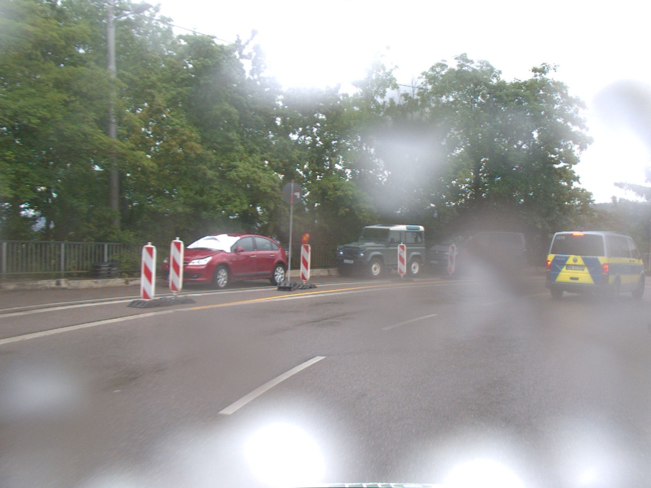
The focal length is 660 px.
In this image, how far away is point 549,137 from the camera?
3142cm

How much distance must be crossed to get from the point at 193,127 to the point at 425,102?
727 inches

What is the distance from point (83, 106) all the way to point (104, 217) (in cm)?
374

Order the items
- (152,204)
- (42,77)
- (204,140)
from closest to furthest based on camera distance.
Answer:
1. (42,77)
2. (152,204)
3. (204,140)

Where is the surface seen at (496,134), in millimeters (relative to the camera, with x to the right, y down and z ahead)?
(8322, -5065, 31735)

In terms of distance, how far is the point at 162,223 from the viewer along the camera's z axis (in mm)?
22153

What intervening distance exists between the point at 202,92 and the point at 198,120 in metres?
2.03

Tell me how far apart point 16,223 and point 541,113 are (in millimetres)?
24523

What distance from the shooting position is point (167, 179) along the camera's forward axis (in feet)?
72.5

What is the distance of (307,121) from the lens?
27973 millimetres

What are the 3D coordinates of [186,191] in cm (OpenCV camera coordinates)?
(-469, -169, 2226)

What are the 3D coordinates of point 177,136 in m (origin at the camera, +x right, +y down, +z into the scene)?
(-4.96, -3.46, 22.21)

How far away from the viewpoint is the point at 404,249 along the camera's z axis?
23.8 meters

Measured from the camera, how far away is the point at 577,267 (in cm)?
1808

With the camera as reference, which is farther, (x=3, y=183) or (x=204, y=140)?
(x=204, y=140)

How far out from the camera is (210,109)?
78.6 ft

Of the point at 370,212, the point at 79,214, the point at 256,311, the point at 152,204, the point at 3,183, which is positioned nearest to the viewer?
the point at 256,311

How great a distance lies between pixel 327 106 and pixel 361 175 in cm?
339

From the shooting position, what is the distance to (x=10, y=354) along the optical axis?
27.0ft

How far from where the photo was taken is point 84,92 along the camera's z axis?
61.3 feet

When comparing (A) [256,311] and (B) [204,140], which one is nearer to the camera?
(A) [256,311]

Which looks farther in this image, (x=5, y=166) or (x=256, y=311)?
(x=5, y=166)

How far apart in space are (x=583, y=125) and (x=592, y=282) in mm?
17542
